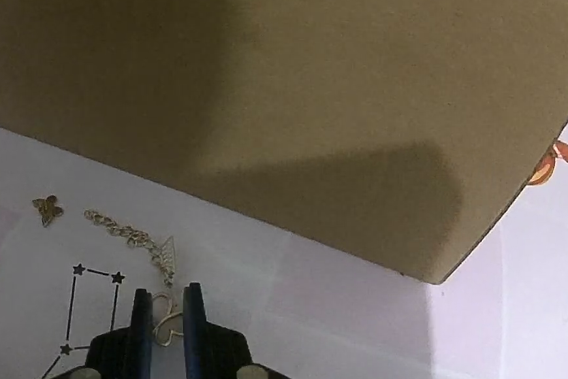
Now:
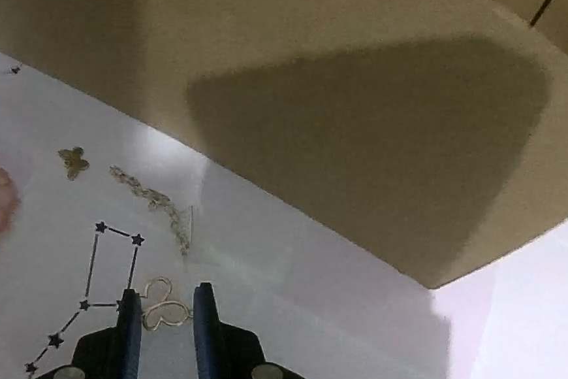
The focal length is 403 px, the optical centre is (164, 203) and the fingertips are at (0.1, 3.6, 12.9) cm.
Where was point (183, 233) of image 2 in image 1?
[165, 264]
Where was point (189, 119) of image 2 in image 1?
[161, 154]
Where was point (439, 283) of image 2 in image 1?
[438, 278]
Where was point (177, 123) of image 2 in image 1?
[150, 161]
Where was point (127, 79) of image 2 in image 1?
[99, 124]
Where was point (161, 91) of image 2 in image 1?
[132, 130]
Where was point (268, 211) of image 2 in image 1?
[249, 233]
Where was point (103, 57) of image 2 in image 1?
[74, 104]
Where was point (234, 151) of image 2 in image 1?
[208, 179]
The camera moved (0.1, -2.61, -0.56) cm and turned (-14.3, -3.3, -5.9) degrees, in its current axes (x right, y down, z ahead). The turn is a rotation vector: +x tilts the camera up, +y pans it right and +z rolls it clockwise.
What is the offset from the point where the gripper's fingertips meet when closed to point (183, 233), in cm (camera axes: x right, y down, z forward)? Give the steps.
Same point in image 1: (165, 264)
Lens distortion: small
With the camera's turn undone = (165, 264) rotated by (14.3, 3.3, 5.9) degrees = (187, 164)
Disparity in y = 164 - 233 = -69 px
Pixels from centre = 164 - 203 = -39 px
Depth = (focal length × move down - pixels from centre × move ahead) / disparity = (403 × (-2.61) - (-39) × (-0.56)) / (-69) = (-1051.83 - 21.84) / (-69) = -1073.67 / (-69) = 15.6 cm
Right of the camera = (x - centre x) × depth / focal length = (183 - 164) × 15.6 / 403 = 0.7 cm
Down from the camera = (y - centre y) × depth / focal length = (233 - 203) × 15.6 / 403 = 1.2 cm
Offset = (right, down, depth) - fingertips = (0.7, 1.2, 15.6) - (0.1, 3.6, 12.9) = (0.6, -2.4, 2.7) cm
Between the fingers? no
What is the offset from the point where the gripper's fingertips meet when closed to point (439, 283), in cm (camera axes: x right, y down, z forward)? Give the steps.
Same point in image 1: (438, 278)
Lens distortion: noticeable, but triangulation still works here
With the camera's turn undone = (438, 278) rotated by (14.3, 3.3, 5.9) degrees = (462, 207)
Disparity in y = 207 - 283 = -76 px
Pixels from centre = 207 - 203 = 4 px
Depth = (focal length × move down - pixels from centre × move ahead) / disparity = (403 × (-2.61) - 4 × (-0.56)) / (-76) = (-1051.83 - (-2.24)) / (-76) = -1049.59 / (-76) = 13.8 cm
Right of the camera ≈ 11.5 cm
Down from the camera ≈ 3.4 cm
Offset = (right, down, depth) - fingertips = (11.5, 3.4, 13.8) - (0.1, 3.6, 12.9) = (11.4, -0.2, 0.9) cm
Between the fingers? no
